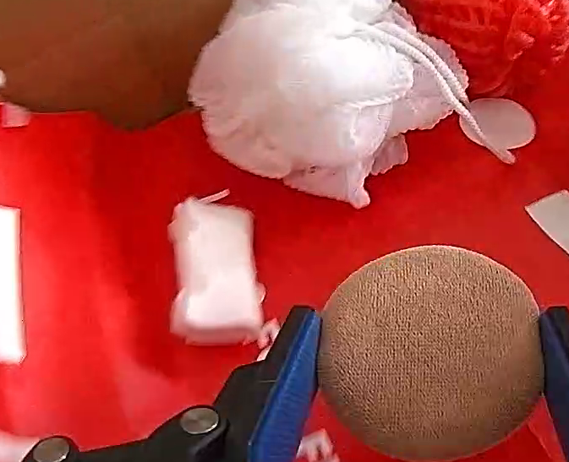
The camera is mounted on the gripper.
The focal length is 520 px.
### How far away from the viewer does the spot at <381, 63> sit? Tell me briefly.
Around 16.5 cm.

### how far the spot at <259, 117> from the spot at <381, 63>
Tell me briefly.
I get 4.4 cm.

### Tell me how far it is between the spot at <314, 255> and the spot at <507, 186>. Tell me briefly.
About 7.7 cm.

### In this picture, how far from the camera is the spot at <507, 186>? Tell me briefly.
18.2 cm, roughly.

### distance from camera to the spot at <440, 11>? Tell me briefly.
19.0 cm.

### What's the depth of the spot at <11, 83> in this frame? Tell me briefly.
About 20.3 cm.

